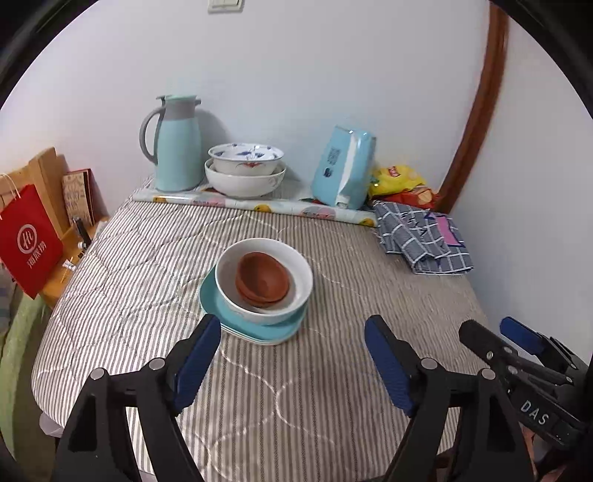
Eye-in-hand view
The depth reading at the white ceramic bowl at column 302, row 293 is 28.8 centimeters.
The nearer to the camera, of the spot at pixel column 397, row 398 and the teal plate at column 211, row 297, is the spot at pixel column 397, row 398.
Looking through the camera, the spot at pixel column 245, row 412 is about 21.8 centimeters away.
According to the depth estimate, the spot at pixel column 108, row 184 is 57.3 centimeters from the camera.
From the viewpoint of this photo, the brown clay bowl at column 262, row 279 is 30.3 centimeters away.
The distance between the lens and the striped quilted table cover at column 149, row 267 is 33.7 centimeters.
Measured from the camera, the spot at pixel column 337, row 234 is 49.2 centimeters away.
